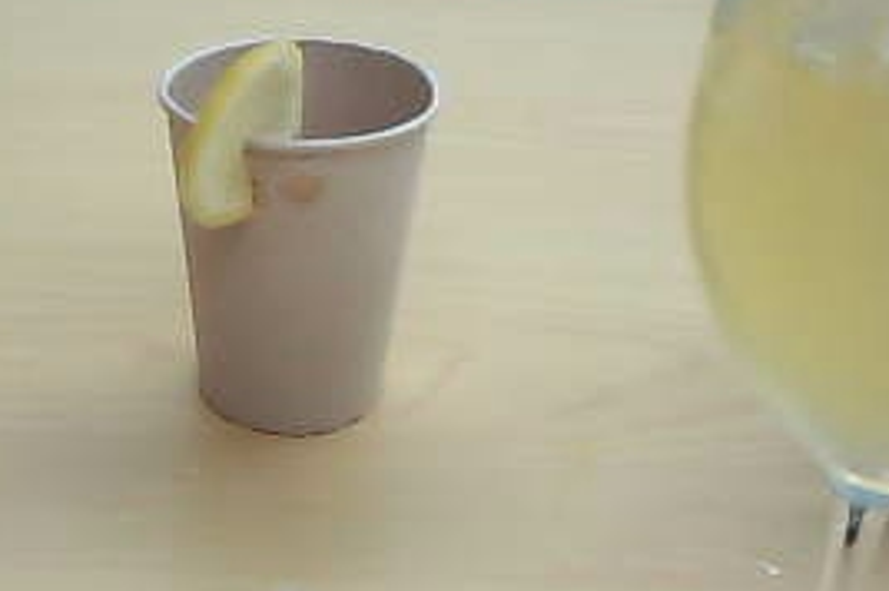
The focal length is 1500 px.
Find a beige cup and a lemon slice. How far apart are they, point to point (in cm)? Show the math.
Beige cup: pixel (290, 283), depth ≈ 38.7 cm
Lemon slice: pixel (253, 101), depth ≈ 35.9 cm
Gap in the image plane ≈ 4.6 cm
Depth gap = 38.7 - 35.9 = 2.8 cm
Straight-line distance = √(gap in the image plane² + depth gap²) = √(4.6² + 2.8²) = 5.4 cm
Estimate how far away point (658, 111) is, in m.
0.64
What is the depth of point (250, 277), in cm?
38.9
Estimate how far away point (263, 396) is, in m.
0.41
